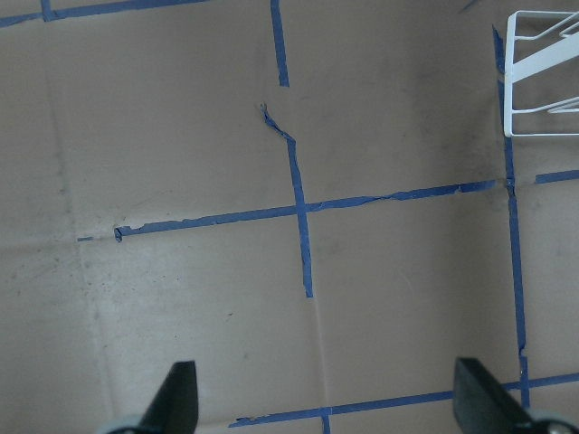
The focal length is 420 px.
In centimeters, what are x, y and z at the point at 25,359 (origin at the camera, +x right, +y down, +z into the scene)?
(-30.6, 16.5, 47.3)

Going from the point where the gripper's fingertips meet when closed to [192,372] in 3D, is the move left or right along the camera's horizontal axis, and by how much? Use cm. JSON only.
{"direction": "left", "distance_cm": 4.5}

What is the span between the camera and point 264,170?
46.1 cm

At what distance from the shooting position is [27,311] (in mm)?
468

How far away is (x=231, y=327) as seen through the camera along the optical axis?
0.476 meters

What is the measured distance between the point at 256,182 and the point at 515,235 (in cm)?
29.9

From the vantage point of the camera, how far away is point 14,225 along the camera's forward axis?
1.508 ft

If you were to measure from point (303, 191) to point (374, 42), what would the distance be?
17.7 centimetres

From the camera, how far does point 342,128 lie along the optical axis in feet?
1.507

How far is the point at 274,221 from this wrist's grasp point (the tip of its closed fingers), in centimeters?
31.3

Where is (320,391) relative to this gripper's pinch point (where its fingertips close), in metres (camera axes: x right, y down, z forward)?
(0.019, 0.146, 0.325)

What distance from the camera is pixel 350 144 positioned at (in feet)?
1.512

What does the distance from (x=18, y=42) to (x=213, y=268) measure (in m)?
0.319

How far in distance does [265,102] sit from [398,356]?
325 millimetres

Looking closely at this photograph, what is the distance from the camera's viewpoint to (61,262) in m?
0.464

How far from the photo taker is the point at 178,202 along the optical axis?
0.462m

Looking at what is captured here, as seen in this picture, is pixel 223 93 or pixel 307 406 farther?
pixel 307 406

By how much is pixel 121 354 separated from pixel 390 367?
12.14 inches

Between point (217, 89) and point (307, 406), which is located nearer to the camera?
point (217, 89)

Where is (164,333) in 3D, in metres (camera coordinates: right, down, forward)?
(-0.148, 0.135, 0.474)

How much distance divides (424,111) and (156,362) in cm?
41.3

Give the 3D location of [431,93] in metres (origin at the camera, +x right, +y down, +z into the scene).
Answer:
(0.150, -0.133, 0.458)

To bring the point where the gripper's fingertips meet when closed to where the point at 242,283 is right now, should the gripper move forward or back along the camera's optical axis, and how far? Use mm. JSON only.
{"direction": "forward", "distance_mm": 312}

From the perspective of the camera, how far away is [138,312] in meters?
0.471

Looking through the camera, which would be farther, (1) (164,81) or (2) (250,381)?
(2) (250,381)
